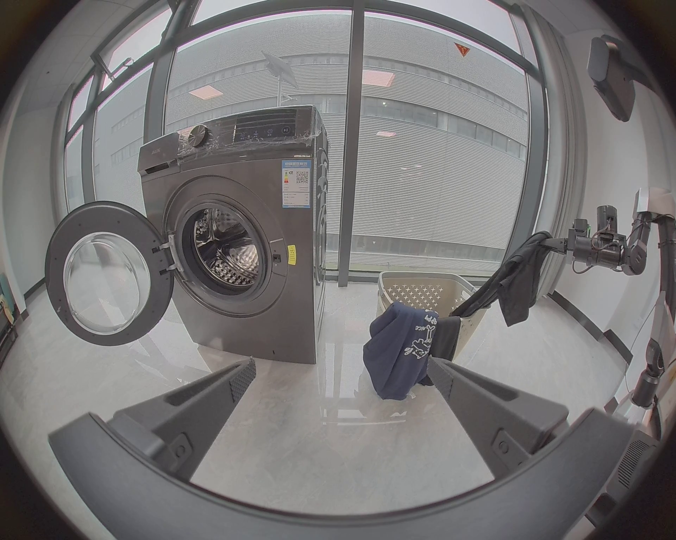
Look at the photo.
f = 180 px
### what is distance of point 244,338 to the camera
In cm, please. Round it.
~62 cm

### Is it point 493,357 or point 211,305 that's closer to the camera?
Point 211,305

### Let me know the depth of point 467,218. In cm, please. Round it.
~116 cm

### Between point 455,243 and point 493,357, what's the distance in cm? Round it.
~88 cm

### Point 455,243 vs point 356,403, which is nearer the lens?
Point 356,403

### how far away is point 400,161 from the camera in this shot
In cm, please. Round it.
~101 cm

